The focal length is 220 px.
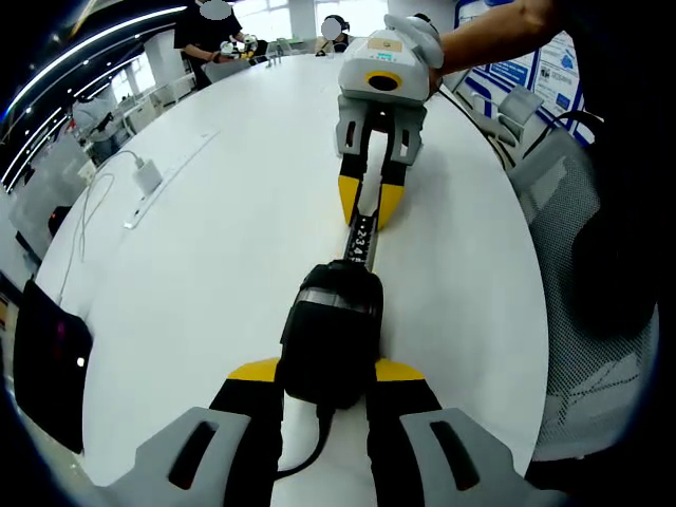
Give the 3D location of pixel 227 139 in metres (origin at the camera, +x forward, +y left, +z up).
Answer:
(0.373, 0.212, 0.241)

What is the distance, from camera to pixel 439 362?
6.42 inches

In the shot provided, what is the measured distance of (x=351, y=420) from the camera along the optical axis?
0.462 ft

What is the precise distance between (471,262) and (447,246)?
0.034m

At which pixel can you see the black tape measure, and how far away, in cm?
(332,332), 8.8 cm

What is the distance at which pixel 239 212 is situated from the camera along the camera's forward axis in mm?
256

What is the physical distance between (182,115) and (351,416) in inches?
37.75

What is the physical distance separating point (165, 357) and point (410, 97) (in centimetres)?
33.2

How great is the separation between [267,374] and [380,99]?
0.737 ft

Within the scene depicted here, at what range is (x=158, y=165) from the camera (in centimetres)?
36.1

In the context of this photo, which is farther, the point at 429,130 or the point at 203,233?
the point at 429,130

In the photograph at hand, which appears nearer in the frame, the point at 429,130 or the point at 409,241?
the point at 409,241

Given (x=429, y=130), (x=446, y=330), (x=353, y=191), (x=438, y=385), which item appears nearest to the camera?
(x=438, y=385)

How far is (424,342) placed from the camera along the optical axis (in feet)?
0.569

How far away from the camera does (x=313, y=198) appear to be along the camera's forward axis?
263mm

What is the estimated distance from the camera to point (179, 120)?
1.723 feet

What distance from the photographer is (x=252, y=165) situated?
0.310 meters

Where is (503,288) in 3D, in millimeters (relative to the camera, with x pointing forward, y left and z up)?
(193, -190, -34)
